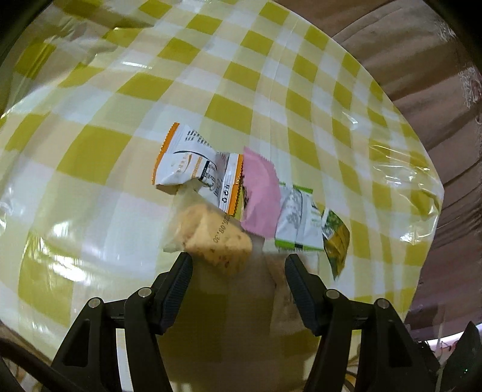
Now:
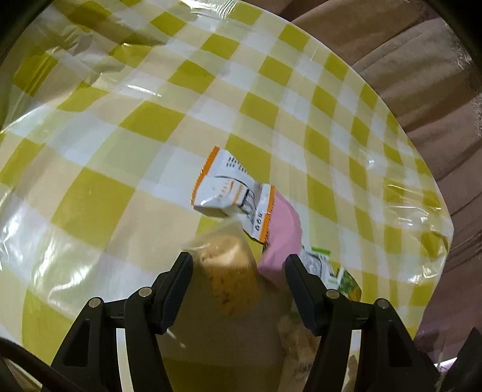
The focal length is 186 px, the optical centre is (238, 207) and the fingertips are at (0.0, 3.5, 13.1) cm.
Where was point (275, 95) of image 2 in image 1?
[257, 63]
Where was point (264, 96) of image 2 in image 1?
[245, 64]
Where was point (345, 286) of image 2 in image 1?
[330, 223]
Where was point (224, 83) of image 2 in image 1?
[208, 55]
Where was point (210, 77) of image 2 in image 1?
[195, 51]
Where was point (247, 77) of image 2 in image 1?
[230, 49]
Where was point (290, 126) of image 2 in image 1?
[271, 89]
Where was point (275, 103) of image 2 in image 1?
[257, 70]
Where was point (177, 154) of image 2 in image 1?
[168, 109]
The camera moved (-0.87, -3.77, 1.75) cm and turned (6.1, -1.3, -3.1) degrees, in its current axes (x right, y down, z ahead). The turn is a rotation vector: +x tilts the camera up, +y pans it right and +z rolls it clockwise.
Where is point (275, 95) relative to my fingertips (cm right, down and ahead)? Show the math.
Same point in image 1: (257, 63)
Lens distortion: too large to triangulate
Depth ~ 25.1 cm
Right of the camera ~ 5.8 cm
Down from the camera ~ -17.5 cm
From the fingertips = (right, down, depth) - fingertips = (5.8, -17.5, 25.1) - (0.0, 3.5, 13.1) = (5.8, -21.0, 12.0) cm
Would the fingertips close on that exact spot? no
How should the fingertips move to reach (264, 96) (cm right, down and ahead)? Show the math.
Same point in image 1: (245, 64)
Lens distortion: too large to triangulate
Depth ~ 24.4 cm
Right of the camera ~ 3.9 cm
Down from the camera ~ -16.7 cm
From the fingertips = (right, down, depth) - fingertips = (3.9, -16.7, 24.4) - (0.0, 3.5, 13.1) = (3.9, -20.2, 11.3) cm
Would the fingertips close on that exact spot? no
